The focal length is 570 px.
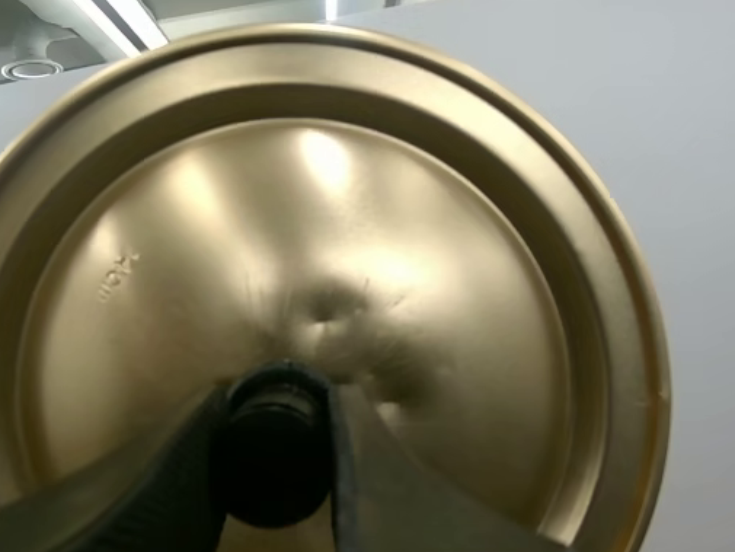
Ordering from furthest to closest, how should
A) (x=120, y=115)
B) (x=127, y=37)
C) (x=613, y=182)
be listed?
1. (x=127, y=37)
2. (x=613, y=182)
3. (x=120, y=115)

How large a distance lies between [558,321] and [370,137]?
0.256ft

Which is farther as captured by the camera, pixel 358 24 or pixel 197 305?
pixel 358 24

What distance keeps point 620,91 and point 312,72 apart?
300 mm

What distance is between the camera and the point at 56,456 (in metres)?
0.16

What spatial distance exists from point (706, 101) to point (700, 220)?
3.22 inches

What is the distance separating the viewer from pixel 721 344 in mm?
377

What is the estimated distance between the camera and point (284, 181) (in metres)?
0.17

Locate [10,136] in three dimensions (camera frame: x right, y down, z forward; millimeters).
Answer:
(-255, -100, 389)

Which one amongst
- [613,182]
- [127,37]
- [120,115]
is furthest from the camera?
[127,37]

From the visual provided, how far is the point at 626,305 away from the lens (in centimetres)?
16.2

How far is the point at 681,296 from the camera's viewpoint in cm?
37.8

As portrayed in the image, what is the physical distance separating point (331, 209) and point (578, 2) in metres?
0.32

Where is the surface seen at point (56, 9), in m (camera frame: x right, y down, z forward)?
(-1.496, -1.281, 2.604)

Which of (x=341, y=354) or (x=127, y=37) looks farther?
(x=127, y=37)

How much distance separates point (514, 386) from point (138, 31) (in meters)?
2.82

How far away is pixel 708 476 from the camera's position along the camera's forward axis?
37.1 cm

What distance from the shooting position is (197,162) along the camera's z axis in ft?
0.55

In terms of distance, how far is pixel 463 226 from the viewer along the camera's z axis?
0.560ft

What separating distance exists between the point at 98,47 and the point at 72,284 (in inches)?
128.60

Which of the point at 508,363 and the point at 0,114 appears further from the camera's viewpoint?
the point at 0,114

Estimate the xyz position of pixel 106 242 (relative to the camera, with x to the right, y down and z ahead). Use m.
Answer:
(-0.078, -0.010, 0.164)

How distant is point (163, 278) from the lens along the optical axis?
0.16 metres
